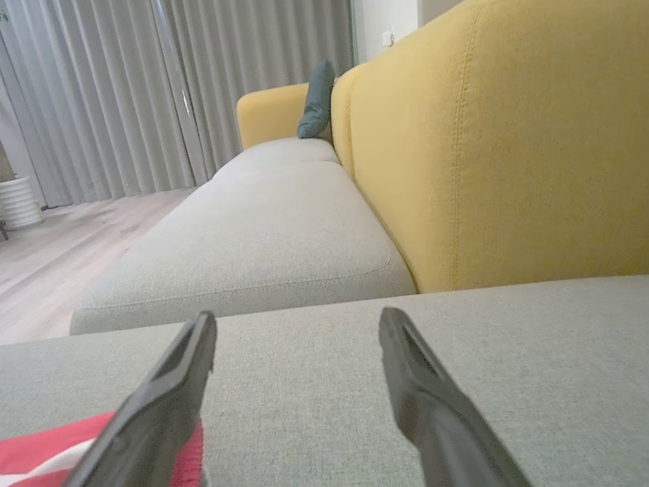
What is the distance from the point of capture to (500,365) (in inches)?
11.57

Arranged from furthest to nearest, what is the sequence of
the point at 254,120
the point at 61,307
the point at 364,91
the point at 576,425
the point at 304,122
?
the point at 254,120 > the point at 304,122 > the point at 61,307 > the point at 364,91 > the point at 576,425

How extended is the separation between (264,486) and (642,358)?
0.273 m

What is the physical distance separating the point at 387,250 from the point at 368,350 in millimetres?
368

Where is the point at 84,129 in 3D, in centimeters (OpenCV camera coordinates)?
(-213.8, -102.1, 358.3)

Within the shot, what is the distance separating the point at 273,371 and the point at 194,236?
0.507 metres

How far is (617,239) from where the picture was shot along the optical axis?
530 millimetres

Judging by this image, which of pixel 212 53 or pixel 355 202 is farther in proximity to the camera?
pixel 212 53

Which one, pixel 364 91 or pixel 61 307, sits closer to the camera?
pixel 364 91

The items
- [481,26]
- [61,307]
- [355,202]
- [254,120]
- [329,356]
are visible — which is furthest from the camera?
[254,120]

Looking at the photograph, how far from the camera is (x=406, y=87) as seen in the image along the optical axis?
653 millimetres

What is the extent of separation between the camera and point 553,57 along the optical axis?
467mm

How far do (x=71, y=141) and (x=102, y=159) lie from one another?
29.7 cm

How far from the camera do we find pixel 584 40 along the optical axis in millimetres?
463

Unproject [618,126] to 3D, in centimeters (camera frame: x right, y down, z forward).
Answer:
(32.6, -12.8, 48.6)

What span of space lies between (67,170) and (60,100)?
0.605 meters

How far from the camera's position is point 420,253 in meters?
0.629

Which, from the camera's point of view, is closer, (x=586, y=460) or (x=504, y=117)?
(x=586, y=460)

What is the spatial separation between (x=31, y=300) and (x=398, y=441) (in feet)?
6.029

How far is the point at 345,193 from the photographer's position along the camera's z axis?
101.9cm

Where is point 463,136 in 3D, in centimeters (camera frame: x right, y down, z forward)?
(16.0, -12.3, 50.3)

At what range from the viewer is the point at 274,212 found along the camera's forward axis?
85.8cm

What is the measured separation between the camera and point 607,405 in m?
0.248
